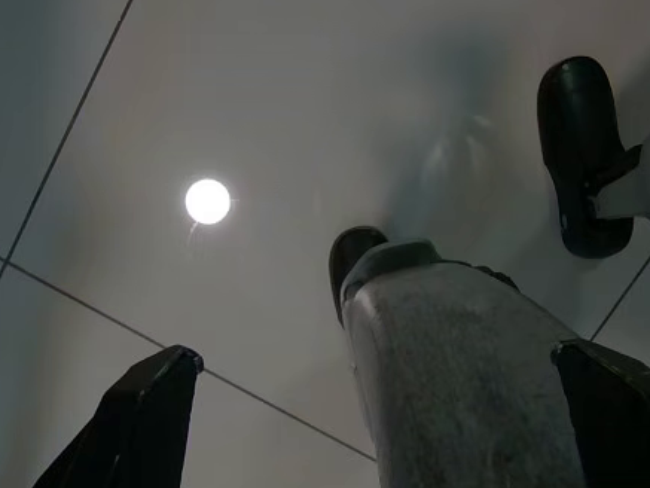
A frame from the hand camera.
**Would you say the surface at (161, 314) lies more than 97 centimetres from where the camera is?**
No

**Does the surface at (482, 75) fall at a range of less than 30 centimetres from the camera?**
No

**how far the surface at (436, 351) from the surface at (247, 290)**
~50.1 centimetres

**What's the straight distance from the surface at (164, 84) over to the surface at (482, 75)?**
~31.8 centimetres

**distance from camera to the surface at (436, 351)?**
~15.8 centimetres

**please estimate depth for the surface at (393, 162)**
~62.6 centimetres

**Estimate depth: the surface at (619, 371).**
~9.1 centimetres

